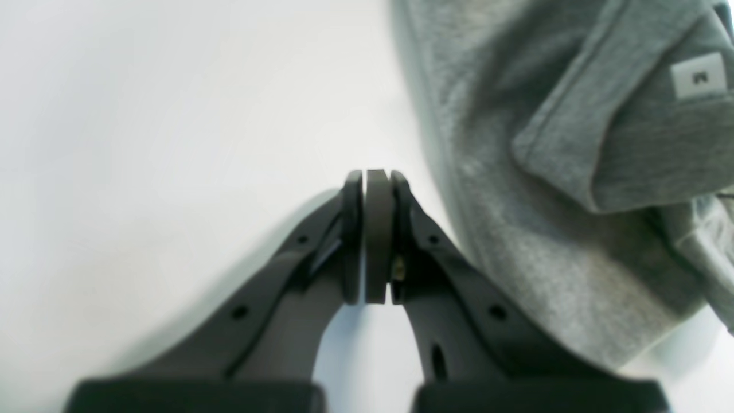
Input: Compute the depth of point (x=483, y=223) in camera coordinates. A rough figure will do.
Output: Approx. 0.13 metres
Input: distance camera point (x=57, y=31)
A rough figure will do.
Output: Approx. 0.11 metres
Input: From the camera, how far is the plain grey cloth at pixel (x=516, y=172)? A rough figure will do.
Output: Approx. 0.14 metres
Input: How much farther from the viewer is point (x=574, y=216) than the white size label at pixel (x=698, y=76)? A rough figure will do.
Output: Approx. 0.04 metres
